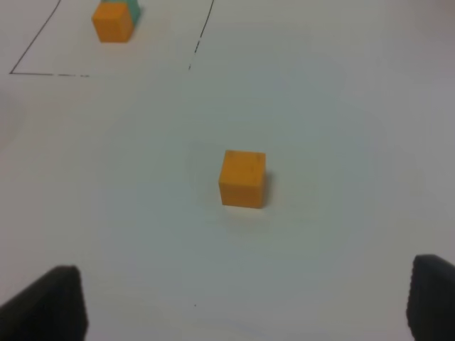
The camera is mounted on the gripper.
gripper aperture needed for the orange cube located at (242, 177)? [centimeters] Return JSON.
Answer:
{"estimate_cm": 4.1}
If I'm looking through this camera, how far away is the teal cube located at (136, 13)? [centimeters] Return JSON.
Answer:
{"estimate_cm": 63.6}
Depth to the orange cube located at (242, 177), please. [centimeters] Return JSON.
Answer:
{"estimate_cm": 39.0}
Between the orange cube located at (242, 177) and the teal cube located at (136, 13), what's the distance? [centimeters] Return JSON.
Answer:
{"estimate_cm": 37.2}
